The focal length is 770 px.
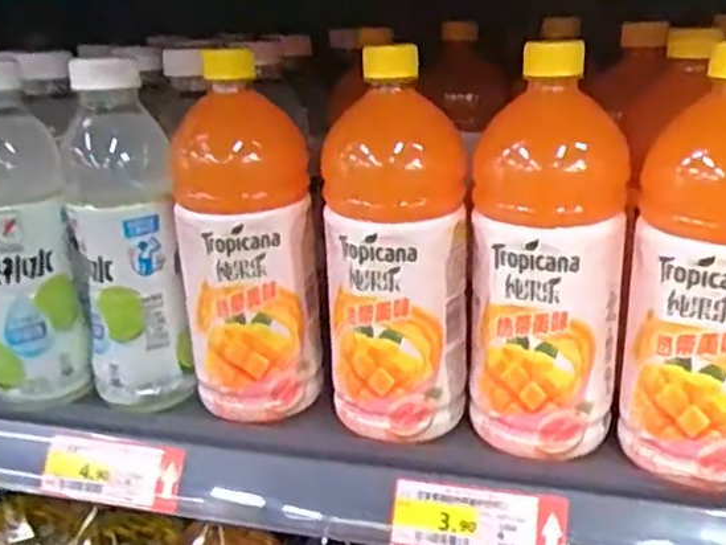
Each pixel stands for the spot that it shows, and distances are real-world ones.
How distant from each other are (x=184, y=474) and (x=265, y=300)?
122 mm

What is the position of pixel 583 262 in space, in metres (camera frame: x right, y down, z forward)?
(0.114, -0.005, 0.394)

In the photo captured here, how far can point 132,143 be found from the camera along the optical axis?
46.2 centimetres

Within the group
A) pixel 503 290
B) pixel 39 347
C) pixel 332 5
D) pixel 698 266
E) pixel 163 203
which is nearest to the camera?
pixel 698 266

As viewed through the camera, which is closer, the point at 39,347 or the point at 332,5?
the point at 39,347

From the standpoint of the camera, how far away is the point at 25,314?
1.604 feet

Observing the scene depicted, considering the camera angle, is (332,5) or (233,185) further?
(332,5)

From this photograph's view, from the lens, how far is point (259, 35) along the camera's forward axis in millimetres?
588

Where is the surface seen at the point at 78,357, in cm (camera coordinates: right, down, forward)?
(-19.4, 5.8, 52.2)

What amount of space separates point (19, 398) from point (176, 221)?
19.1 cm

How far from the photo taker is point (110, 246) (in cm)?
46.2

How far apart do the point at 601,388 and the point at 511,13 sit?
1.083 feet

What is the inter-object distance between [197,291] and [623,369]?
0.26m

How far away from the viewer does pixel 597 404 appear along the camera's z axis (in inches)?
16.96

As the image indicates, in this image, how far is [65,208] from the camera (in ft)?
1.55

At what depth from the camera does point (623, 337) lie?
43.0cm

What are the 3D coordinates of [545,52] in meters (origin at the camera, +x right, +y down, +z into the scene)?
(0.092, -0.111, 0.388)

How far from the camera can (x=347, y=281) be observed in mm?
434

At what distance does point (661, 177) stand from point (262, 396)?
0.26 metres

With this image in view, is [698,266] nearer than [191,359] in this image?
Yes

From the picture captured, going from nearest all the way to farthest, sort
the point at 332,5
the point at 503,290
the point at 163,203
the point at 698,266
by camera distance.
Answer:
the point at 698,266 → the point at 503,290 → the point at 163,203 → the point at 332,5

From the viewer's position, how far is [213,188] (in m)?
0.44

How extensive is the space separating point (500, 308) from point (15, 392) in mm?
340
